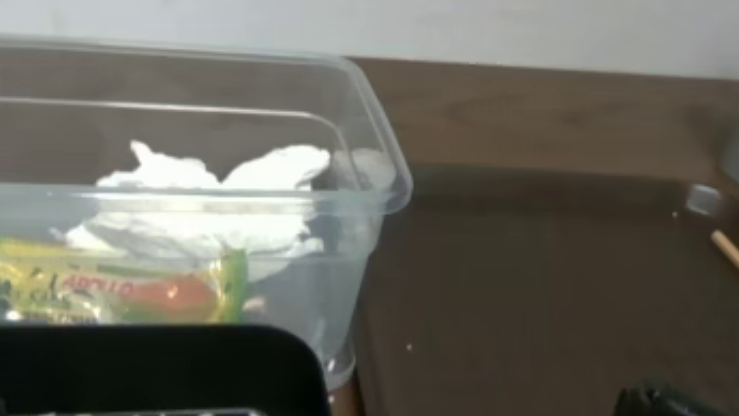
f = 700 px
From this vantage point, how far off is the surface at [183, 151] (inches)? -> It's about 14.3 inches away.
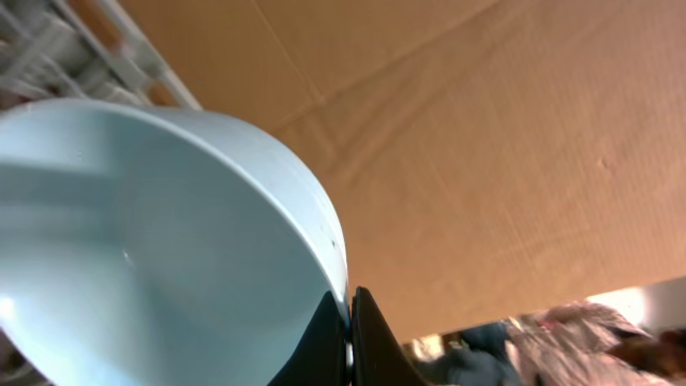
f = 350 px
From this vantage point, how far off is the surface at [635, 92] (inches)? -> It's about 12.7 inches away.
